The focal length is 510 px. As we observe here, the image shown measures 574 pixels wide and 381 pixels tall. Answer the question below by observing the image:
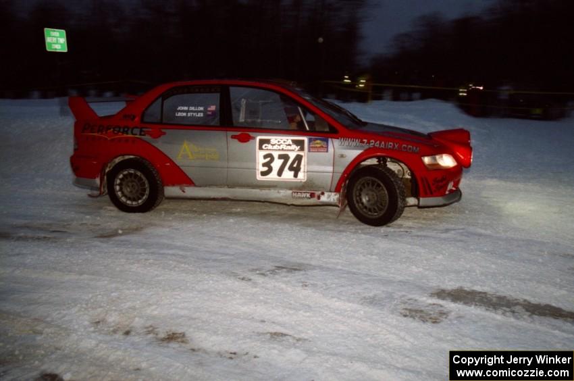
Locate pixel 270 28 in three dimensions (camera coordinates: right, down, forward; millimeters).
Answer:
(-1035, -10158, 32000)

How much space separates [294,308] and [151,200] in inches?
128

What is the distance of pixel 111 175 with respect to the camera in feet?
21.0

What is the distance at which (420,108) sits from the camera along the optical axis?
55.4 feet

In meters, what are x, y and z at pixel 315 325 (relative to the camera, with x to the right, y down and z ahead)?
(0.19, 0.91, 3.44)

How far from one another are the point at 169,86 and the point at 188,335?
3.84 m

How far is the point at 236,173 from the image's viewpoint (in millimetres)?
6078

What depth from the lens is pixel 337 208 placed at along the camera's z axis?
684 centimetres

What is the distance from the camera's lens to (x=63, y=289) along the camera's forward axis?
4.00m

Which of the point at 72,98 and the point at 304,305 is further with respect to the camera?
the point at 72,98

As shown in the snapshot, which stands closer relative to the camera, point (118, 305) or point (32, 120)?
point (118, 305)

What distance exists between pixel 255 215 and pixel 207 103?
149 centimetres

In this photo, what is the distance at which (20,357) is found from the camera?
3.04 metres

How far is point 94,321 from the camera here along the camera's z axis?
3.45 meters

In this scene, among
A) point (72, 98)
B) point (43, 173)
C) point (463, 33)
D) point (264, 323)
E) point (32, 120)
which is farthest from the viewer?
point (463, 33)

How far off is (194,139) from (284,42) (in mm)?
27119

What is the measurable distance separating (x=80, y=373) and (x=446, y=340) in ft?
7.21

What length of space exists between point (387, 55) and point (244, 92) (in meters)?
34.0

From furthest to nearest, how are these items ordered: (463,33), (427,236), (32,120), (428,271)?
1. (463,33)
2. (32,120)
3. (427,236)
4. (428,271)

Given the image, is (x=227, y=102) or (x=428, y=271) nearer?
(x=428, y=271)

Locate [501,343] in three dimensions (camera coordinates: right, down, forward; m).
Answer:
(1.35, 0.96, 3.22)

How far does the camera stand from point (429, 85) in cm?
2327

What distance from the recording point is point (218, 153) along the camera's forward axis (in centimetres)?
609
